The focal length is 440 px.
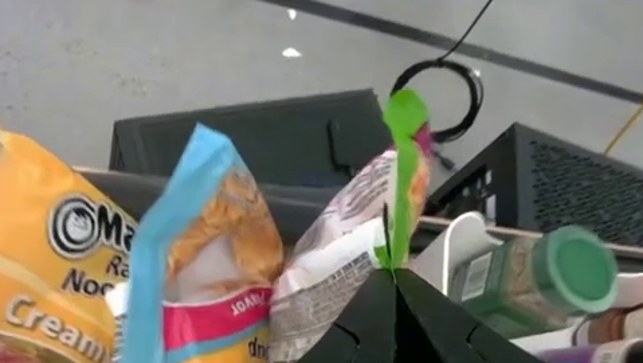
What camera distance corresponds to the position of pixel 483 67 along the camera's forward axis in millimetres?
1750

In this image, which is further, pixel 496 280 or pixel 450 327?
pixel 496 280

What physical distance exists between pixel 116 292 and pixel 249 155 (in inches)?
22.75

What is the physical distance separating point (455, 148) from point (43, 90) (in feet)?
4.125

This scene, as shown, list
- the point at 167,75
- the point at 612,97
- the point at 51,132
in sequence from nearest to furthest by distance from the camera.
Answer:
the point at 51,132
the point at 167,75
the point at 612,97

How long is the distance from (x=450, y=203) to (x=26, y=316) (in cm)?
91.4

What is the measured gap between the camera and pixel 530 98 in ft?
5.756

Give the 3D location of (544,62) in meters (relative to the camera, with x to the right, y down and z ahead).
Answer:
(0.980, -0.522, 1.879)

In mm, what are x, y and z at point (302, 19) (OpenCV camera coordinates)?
(-63, -564, 1563)

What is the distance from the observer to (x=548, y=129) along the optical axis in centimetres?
170.2

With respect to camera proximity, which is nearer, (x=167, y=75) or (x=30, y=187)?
(x=30, y=187)

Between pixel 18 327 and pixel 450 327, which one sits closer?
pixel 450 327

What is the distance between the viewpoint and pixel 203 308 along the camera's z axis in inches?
5.94

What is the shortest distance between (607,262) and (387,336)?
0.198 metres

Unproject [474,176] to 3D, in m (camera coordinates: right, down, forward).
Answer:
(0.321, -0.010, 0.895)

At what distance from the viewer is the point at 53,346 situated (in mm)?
145

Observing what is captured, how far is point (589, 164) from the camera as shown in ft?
2.646

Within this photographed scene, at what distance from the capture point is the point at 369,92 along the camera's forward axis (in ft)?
2.751

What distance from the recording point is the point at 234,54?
1418 mm

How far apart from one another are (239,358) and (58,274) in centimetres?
6.9

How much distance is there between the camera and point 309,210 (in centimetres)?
22.0

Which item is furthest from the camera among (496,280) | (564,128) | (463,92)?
(564,128)

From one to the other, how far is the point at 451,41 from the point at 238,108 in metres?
1.272
